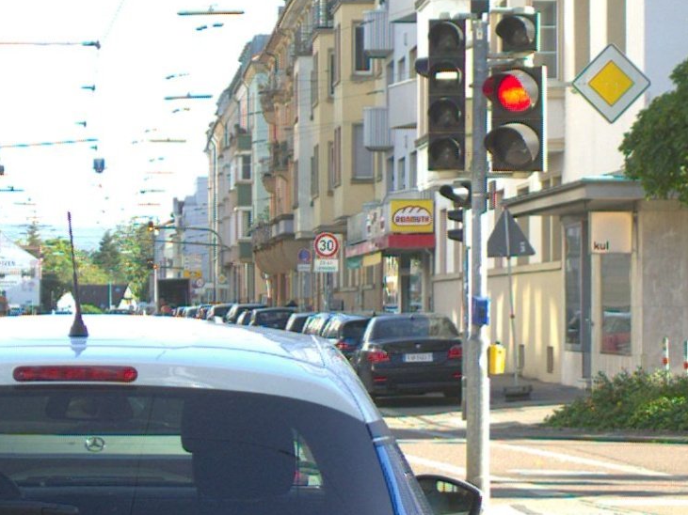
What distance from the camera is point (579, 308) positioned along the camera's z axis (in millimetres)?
59102

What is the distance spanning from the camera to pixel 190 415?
6245mm

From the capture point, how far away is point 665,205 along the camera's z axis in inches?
1923

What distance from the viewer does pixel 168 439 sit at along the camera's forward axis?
6255 mm

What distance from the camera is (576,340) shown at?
195 ft

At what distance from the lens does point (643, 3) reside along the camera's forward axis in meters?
52.1

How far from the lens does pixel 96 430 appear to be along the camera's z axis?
599 centimetres

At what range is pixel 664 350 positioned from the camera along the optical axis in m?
49.4

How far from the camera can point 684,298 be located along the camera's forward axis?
4852 centimetres
